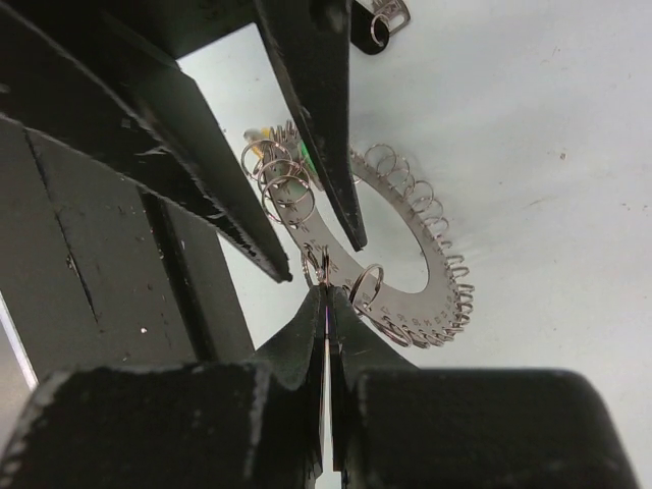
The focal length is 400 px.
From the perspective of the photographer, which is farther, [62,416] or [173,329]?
[173,329]

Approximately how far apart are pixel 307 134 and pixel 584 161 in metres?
0.257

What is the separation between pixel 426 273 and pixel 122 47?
0.242m

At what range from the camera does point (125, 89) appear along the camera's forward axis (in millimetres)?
73

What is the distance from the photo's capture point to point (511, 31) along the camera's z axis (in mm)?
262

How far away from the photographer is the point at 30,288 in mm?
280

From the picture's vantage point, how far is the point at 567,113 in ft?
0.886

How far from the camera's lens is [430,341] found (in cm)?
18.4

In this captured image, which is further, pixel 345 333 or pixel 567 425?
pixel 345 333

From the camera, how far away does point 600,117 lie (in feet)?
0.888

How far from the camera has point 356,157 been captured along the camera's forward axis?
0.272 meters

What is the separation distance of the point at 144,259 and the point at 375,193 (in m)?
0.169

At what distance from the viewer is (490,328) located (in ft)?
0.961

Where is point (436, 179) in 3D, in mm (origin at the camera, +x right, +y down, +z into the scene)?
(73, -46, 276)

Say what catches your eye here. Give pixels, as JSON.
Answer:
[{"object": "small ring", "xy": [326, 269]}]

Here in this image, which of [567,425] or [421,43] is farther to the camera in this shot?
[421,43]

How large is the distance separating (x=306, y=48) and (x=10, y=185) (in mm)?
286

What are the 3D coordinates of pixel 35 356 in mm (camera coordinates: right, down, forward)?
(-216, 80, 288)
